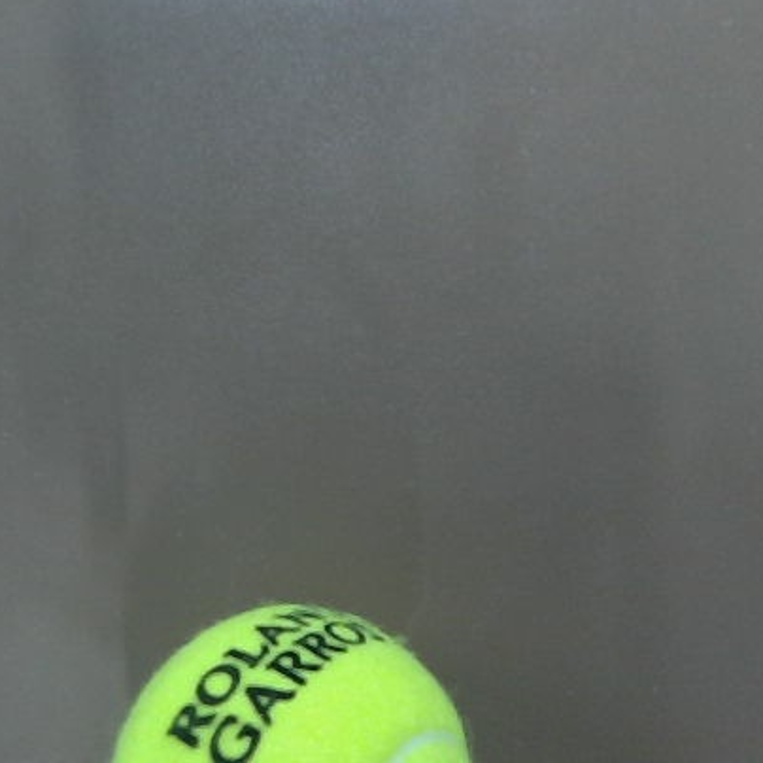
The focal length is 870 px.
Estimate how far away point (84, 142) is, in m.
0.216
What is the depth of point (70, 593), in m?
0.206
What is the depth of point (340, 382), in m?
0.208
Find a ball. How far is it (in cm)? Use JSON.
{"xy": [280, 682], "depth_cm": 14.6}
